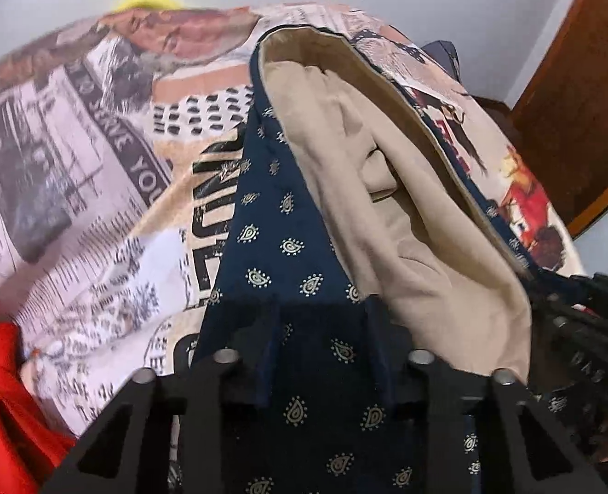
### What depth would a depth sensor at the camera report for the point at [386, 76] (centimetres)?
15.9 cm.

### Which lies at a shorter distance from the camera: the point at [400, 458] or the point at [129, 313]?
The point at [400, 458].

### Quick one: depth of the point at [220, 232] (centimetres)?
16.6 cm.

